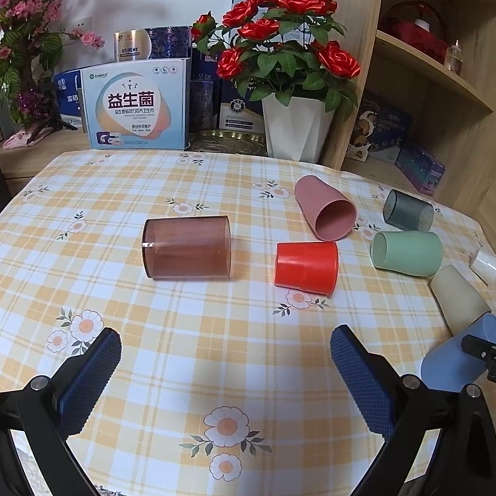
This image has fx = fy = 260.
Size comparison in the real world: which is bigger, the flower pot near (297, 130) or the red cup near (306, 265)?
The flower pot
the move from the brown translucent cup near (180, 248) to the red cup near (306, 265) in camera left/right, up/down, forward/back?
Right 13.2 cm; down 1.8 cm; forward 0.6 cm
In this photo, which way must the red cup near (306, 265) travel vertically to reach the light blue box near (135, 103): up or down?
Up
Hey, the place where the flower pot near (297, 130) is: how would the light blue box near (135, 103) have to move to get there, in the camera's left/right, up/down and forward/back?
Right 36.6 cm; down 10.6 cm; back 4.4 cm
